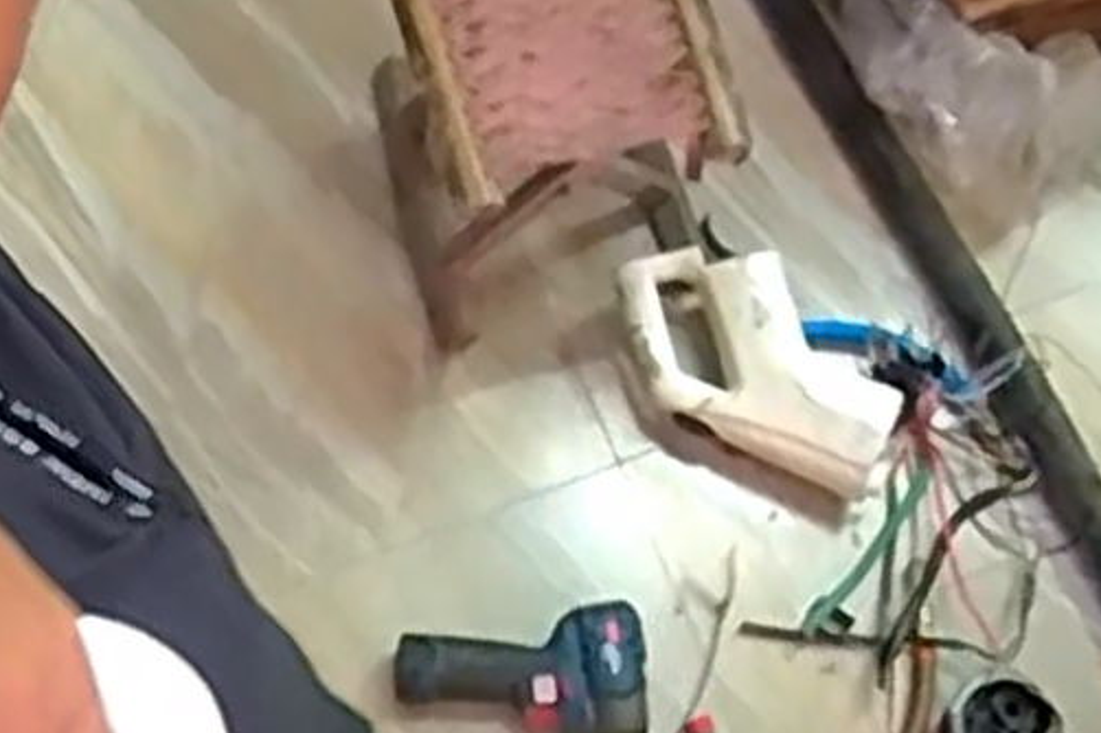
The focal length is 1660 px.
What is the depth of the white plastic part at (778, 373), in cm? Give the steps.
Edges: (618, 274), (900, 416)
Real size ≈ 25.5 cm
Size in the image = √((900 - 618)² + (416 - 274)²) = 316 px
Distance from the camera = focal length · real size / size in the image = 1660 · 25.5 / 316 = 134.0 cm
